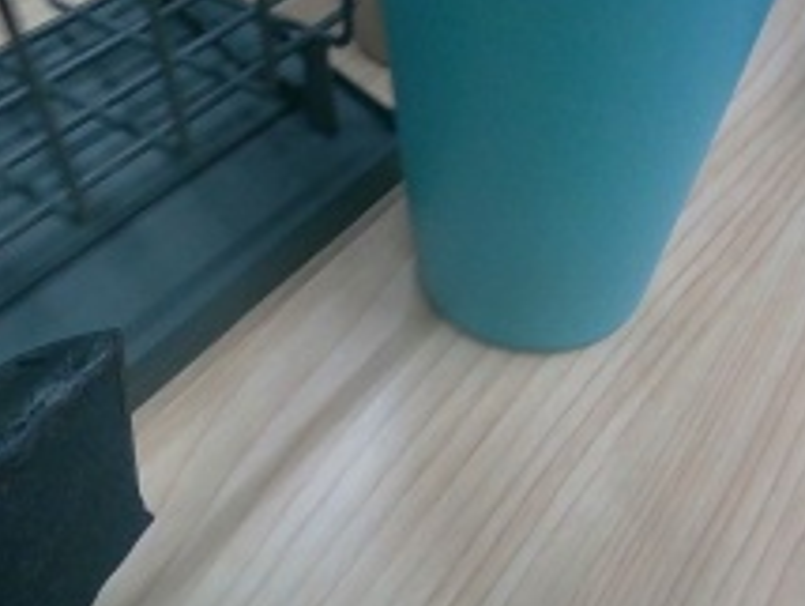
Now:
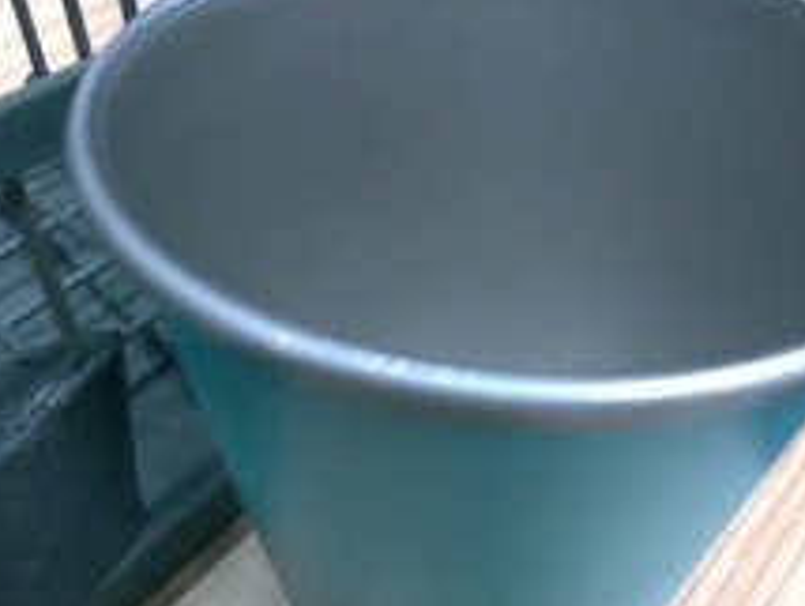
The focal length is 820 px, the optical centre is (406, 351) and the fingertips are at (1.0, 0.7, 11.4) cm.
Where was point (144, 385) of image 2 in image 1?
[268, 125]
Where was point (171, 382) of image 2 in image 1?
[296, 119]
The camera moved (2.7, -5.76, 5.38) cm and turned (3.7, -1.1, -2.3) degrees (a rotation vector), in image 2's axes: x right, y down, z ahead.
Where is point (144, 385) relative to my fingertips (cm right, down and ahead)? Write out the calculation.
In image 1: (268, 125)
Lens distortion: small
With the camera's turn undone = (268, 125) rotated by (-3.7, 1.1, 2.3) degrees = (294, 177)
Disparity in y = 177 − 385 = -208 px
Pixels from centre = 177 − 351 = -174 px
Depth = (focal length × move down − pixels from centre × move ahead) ÷ disparity = (820 × (-5.76) − (-174) × 5.38) ÷ (-208) = (-4723.2 − (-936.12)) ÷ (-208) = -3787.08 ÷ (-208) = 18.2 cm
Right of the camera = (x − centre x) × depth ÷ focal length = (144 − 406) × 18.2 ÷ 820 = -5.8 cm
Down from the camera = (y − centre y) × depth ÷ focal length = (385 − 351) × 18.2 ÷ 820 = 0.8 cm
From the fingertips = (right, down, depth) − fingertips = (-5.8, 0.8, 18.2) − (1.0, 0.7, 11.4) = (-6.8, 0.1, 6.8) cm
Would the fingertips close on that exact spot? no
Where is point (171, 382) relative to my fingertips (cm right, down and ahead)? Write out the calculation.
In image 1: (296, 119)
Lens distortion: small
With the camera's turn undone = (296, 119) rotated by (-3.7, 1.1, 2.3) degrees = (322, 172)
Disparity in y = 172 − 382 = -210 px
Pixels from centre = 172 − 351 = -179 px
Depth = (focal length × move down − pixels from centre × move ahead) ÷ disparity = (820 × (-5.76) − (-179) × 5.38) ÷ (-210) = (-4723.2 − (-963.02)) ÷ (-210) = -3760.18 ÷ (-210) = 17.9 cm
Right of the camera = (x − centre x) × depth ÷ focal length = (171 − 406) × 17.9 ÷ 820 = -5.1 cm
Down from the camera = (y − centre y) × depth ÷ focal length = (382 − 351) × 17.9 ÷ 820 = 0.7 cm
From the fingertips = (right, down, depth) − fingertips = (-5.1, 0.7, 17.9) − (1.0, 0.7, 11.4) = (-6.1, 0.0, 6.5) cm
Would the fingertips close on that exact spot? no
